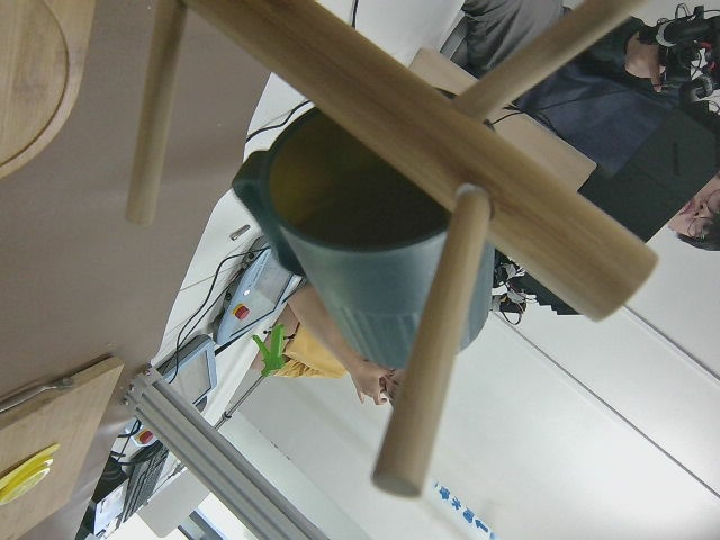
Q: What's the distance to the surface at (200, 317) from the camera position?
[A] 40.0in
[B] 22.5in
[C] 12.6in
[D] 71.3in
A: A
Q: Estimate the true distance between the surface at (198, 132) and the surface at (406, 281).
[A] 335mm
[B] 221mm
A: A
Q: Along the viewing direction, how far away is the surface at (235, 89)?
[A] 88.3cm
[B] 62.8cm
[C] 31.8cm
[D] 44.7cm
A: D
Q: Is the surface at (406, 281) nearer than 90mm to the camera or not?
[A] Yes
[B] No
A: B
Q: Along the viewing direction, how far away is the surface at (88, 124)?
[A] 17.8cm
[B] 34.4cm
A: B
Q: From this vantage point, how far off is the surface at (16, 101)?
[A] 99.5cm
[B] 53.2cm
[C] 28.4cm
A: C
